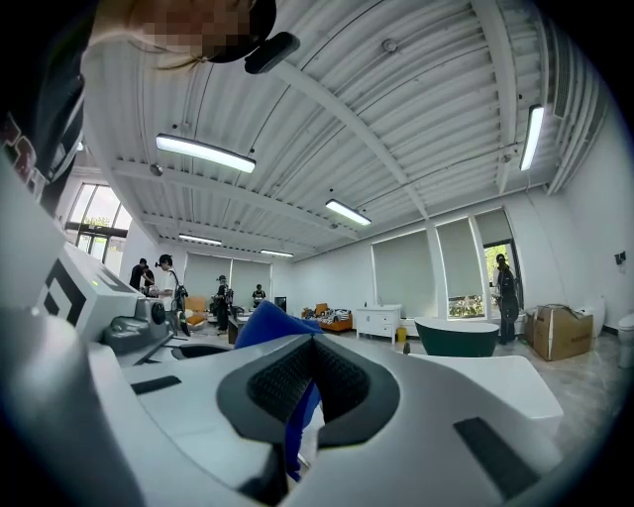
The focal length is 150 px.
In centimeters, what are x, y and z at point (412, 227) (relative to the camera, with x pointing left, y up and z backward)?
(-250.3, 87.7, -332.2)

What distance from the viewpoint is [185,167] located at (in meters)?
1.683

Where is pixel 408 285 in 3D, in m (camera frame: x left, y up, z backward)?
(-2.347, -0.573, -3.303)

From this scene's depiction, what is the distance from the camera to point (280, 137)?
1.497 meters

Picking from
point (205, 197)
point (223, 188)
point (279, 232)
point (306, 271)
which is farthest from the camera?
point (306, 271)

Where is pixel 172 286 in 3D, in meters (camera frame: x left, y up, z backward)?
(4.655, -0.811, -3.925)

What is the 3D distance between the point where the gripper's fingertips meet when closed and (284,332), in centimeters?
1.4

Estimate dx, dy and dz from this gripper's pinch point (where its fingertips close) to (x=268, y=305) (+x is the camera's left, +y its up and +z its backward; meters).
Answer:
(0.027, 0.020, -0.005)

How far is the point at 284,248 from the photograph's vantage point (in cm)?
503.3

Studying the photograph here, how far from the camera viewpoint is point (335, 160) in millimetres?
1885

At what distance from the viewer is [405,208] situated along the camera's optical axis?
292.4cm

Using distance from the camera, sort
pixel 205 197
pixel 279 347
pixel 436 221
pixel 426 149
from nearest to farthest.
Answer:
pixel 279 347, pixel 426 149, pixel 205 197, pixel 436 221

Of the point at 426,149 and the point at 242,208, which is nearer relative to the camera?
the point at 426,149

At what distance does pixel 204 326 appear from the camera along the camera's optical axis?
398.1 centimetres

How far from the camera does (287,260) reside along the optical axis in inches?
240.59

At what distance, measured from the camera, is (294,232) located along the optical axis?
13.870 ft

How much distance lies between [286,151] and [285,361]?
7.419ft

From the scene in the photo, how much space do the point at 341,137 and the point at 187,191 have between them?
2806 mm

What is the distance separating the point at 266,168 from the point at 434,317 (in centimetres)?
439.2

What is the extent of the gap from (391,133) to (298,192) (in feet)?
5.654

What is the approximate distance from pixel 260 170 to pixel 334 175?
1.148m

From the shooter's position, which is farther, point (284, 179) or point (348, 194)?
point (348, 194)

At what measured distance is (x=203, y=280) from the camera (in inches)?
182.63

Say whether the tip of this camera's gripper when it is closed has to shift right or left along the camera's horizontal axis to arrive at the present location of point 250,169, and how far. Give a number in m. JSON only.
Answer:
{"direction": "left", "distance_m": 0.747}

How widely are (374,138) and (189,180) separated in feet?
8.859

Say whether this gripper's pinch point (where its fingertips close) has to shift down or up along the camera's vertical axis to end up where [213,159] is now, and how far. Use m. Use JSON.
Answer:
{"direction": "up", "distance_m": 1.213}

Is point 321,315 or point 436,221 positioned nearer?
point 436,221
